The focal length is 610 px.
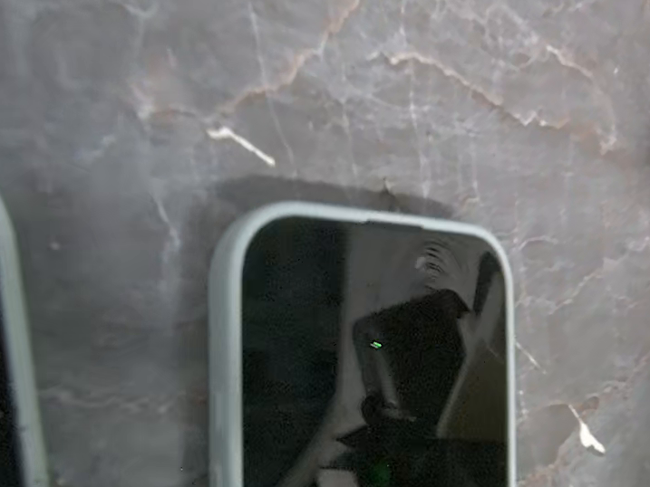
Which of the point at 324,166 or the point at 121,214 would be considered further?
the point at 324,166

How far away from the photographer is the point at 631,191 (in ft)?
0.655

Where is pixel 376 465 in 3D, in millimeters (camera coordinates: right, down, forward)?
(11, 43, 120)

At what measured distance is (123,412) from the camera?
10.2cm

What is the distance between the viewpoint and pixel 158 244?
0.108 meters

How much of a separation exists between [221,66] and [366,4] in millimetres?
40

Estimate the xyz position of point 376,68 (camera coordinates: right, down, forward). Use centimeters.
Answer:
(1.2, -3.6, 14.1)

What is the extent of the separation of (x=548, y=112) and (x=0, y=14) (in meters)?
0.137

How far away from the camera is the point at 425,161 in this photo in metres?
0.147

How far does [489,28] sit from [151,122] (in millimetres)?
97

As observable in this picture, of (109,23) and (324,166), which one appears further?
(324,166)

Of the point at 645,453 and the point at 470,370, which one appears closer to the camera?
the point at 470,370

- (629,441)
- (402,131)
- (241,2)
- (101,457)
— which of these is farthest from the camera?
(629,441)

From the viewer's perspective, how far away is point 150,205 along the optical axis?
0.108m

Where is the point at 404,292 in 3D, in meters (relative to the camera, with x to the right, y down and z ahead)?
(0.017, 0.010, 0.128)

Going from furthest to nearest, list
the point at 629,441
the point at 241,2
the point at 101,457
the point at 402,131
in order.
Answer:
the point at 629,441
the point at 402,131
the point at 241,2
the point at 101,457

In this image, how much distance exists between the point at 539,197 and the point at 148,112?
4.32 inches

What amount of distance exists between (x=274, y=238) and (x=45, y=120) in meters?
0.040

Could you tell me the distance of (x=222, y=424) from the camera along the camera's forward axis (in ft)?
0.346

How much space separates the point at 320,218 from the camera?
0.390ft

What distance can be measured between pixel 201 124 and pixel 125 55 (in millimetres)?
16

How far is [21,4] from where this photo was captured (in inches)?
4.01

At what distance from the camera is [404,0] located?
148 mm
